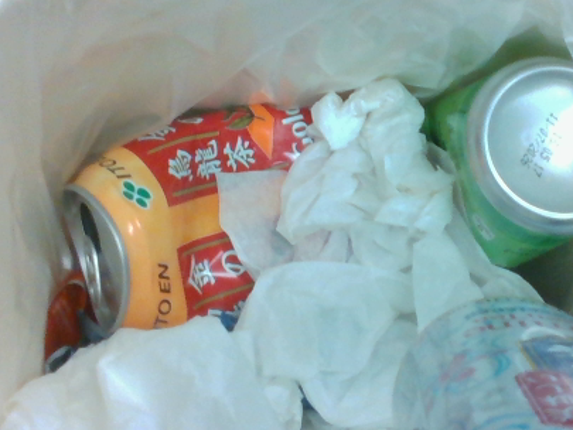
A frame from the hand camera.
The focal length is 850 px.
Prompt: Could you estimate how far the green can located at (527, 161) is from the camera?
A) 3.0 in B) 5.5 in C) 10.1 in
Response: C

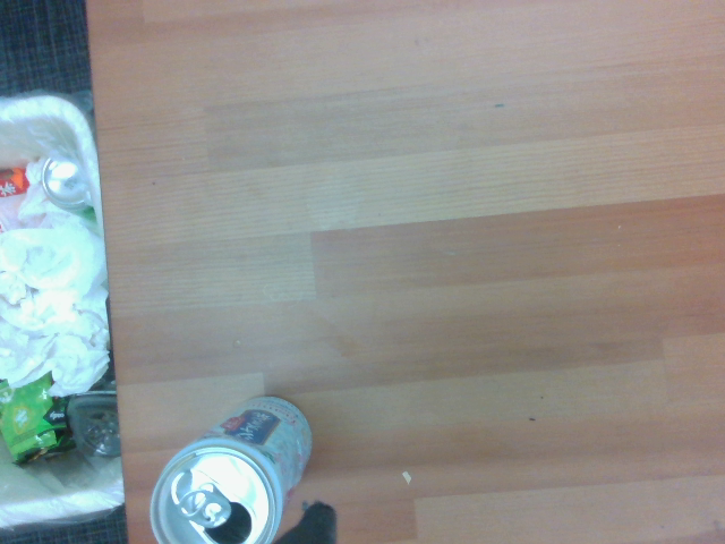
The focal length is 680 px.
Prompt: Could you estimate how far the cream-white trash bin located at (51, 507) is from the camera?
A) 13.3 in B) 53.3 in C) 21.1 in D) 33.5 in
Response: C

